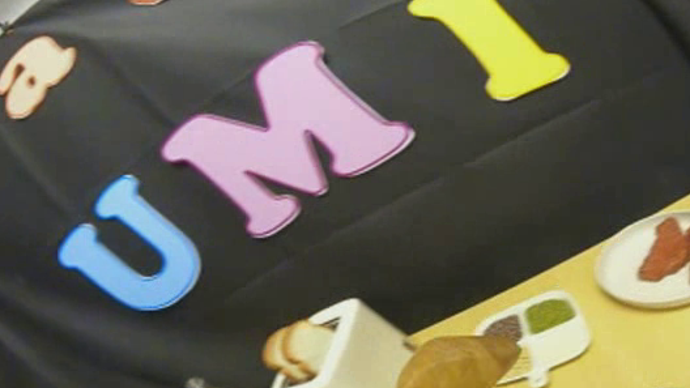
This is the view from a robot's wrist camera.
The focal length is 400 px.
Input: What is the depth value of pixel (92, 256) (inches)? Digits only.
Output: 28.6
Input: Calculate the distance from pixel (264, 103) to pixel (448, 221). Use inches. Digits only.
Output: 14.9
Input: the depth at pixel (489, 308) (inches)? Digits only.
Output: 22.2
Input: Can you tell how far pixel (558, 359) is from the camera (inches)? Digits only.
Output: 14.3
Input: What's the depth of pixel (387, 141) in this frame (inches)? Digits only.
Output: 24.3
